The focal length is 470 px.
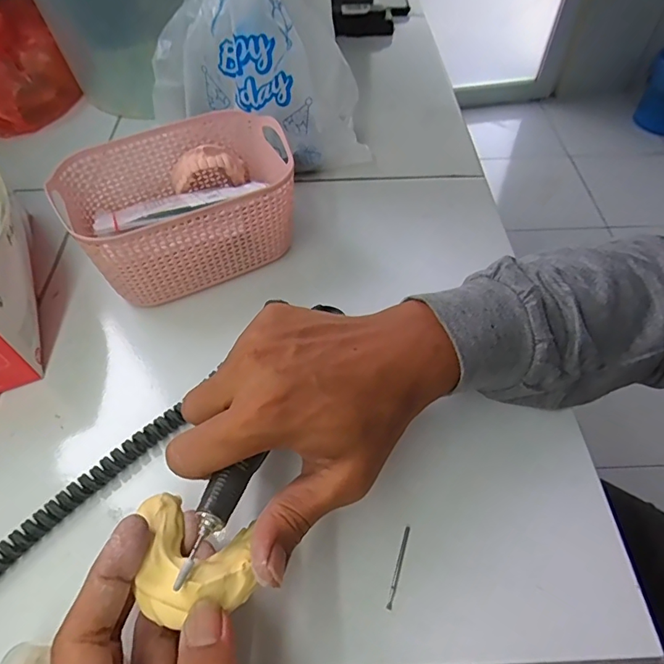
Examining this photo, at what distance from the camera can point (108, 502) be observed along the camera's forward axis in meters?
0.29

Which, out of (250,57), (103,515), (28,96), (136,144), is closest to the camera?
(103,515)

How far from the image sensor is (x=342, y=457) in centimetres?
23.4

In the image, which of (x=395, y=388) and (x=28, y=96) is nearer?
(x=395, y=388)

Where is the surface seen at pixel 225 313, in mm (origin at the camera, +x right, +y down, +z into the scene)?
(-89, -16, 389)

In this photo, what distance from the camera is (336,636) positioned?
0.810ft

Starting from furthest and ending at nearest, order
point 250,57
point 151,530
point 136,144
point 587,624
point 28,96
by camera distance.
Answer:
point 28,96
point 136,144
point 250,57
point 587,624
point 151,530

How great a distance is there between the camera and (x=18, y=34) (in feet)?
1.70

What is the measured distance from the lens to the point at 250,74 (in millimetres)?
354

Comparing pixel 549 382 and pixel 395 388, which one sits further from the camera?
pixel 549 382

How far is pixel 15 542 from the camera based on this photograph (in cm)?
26.7

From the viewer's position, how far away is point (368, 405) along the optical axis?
238 millimetres

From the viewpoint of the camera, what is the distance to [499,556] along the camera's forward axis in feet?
0.89

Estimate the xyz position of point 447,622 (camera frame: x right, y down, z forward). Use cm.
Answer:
(6.2, 15.6, 25.0)

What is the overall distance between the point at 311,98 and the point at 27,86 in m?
0.34

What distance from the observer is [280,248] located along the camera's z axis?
39.2 cm

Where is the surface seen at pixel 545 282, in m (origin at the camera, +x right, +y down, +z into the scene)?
(0.136, -0.032, 0.298)

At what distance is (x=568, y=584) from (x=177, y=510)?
21.7 cm

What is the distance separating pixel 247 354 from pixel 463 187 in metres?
0.32

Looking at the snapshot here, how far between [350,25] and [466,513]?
0.67 m

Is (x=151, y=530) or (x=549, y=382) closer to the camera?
(x=151, y=530)

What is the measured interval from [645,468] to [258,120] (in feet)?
3.63

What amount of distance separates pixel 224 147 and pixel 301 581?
34.8 centimetres
